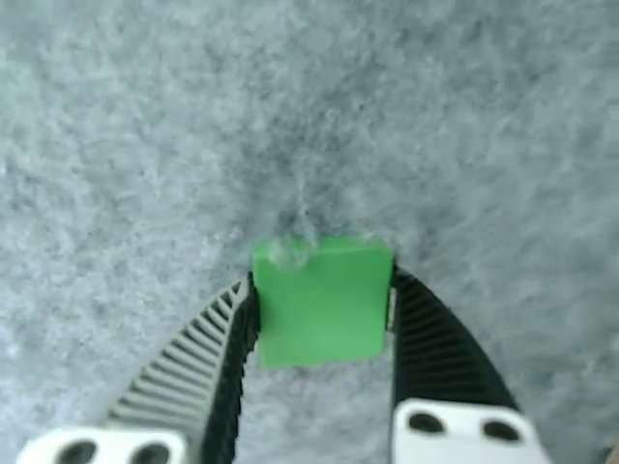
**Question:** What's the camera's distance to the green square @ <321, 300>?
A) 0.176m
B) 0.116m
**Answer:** B)

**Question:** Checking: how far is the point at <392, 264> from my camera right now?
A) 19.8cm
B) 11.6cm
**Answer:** B)

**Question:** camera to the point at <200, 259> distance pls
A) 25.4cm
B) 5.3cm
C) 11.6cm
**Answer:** C)

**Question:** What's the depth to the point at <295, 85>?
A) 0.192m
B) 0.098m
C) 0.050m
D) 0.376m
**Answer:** B)

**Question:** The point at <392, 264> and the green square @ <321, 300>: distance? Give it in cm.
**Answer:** 2.1cm

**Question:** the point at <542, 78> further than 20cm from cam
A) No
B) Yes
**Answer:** A)

